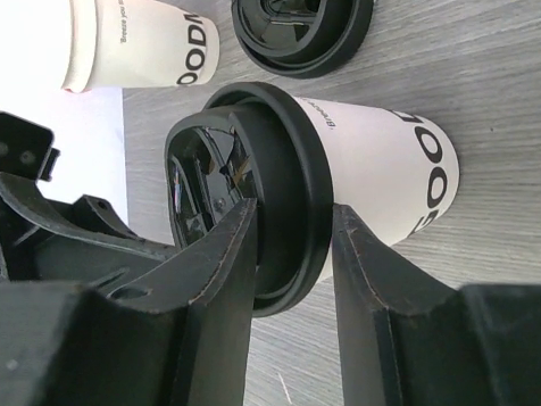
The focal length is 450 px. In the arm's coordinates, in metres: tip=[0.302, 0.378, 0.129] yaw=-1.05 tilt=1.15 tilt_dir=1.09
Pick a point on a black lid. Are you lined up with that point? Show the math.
Black lid: pixel (284, 138)
Where the gripper would land if lowered vertically: (294, 219)
Error right in the image ~ 0.002 m
Error up in the image ~ 0.027 m
Image right, in the arm's axes = (cos(yaw), sin(yaw)) = (cos(-1.05), sin(-1.05)) = (0.498, -0.867)
Image up, in the arm's axes = (-sin(yaw), cos(yaw)) = (0.867, 0.498)
Move = error right * image right + error up * image up = 0.002 * (0.498, -0.867) + 0.027 * (0.867, 0.498) = (0.024, 0.012) m
Target = tip + move = (0.302, 0.378) + (0.024, 0.012) = (0.326, 0.390) m
Length of the move = sqrt(0.024**2 + 0.012**2) = 0.027 m
Lined up (within 0.02 m)? 0.027 >= 0.02, so no
